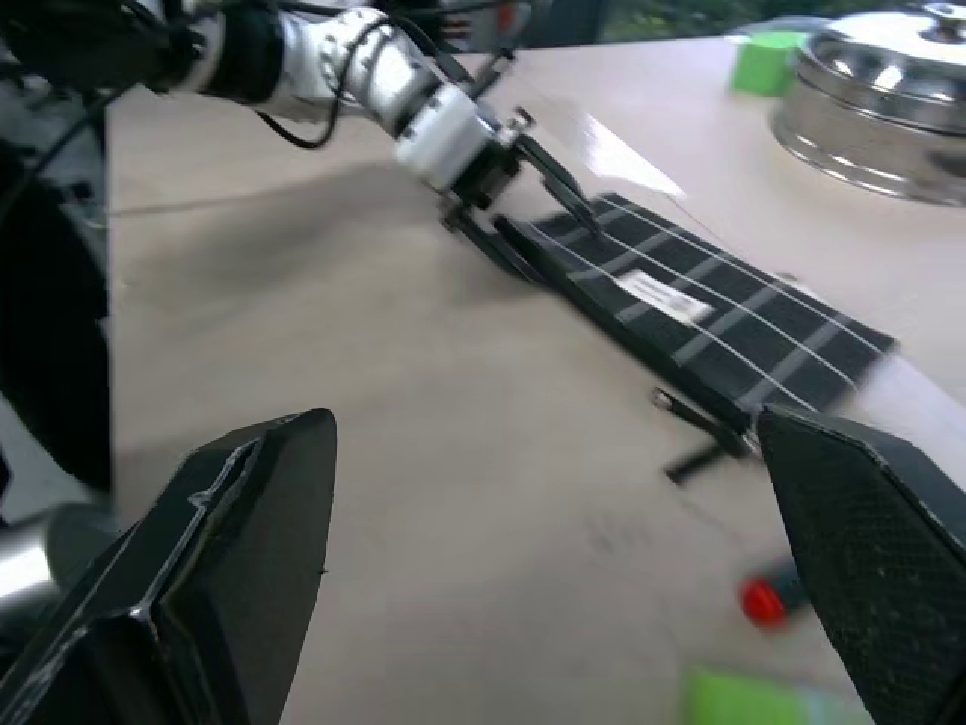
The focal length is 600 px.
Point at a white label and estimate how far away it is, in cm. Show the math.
Pixel: (682, 308)
Endpoints: (621, 277), (703, 318)
Size in the image = √((703 − 621)² + (318 − 277)²) = 92 px
True size ≈ 5.2 cm
Depth = focal length × true size ÷ size in the image = 600 × 5.2 ÷ 92 = 33.9 cm
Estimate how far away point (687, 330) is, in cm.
31.2
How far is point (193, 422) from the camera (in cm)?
27.8
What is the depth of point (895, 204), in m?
0.471
